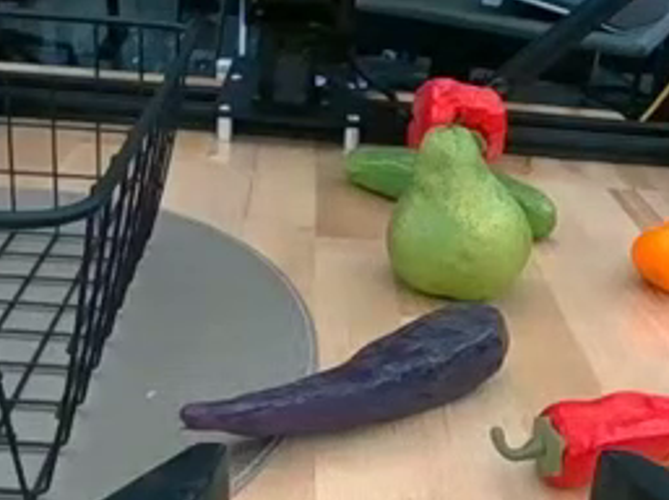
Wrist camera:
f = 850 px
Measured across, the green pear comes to 7.8 centimetres.
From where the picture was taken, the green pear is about 47.1 centimetres away.
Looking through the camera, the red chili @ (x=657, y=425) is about 36.2 centimetres away.
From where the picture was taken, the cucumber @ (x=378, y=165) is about 61.7 centimetres away.
